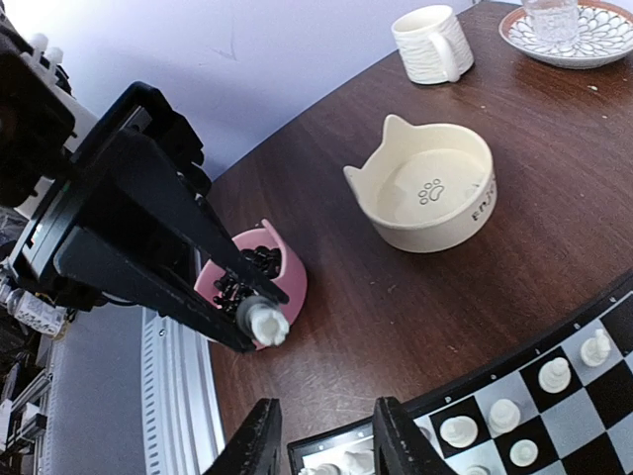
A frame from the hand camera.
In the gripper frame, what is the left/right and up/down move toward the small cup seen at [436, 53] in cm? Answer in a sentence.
Slide 15 cm to the right and 15 cm up.
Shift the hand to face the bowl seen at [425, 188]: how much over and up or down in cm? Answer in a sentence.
Shift it 10 cm to the right and 0 cm up.
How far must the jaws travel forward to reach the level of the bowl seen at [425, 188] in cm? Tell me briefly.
23 cm.
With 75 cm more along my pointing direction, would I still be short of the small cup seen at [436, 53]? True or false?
false
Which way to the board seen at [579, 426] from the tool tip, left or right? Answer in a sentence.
The answer is right.
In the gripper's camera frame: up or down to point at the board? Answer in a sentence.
Nudge it down.
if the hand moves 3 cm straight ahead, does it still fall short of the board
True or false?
false
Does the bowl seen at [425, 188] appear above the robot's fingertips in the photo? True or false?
True.
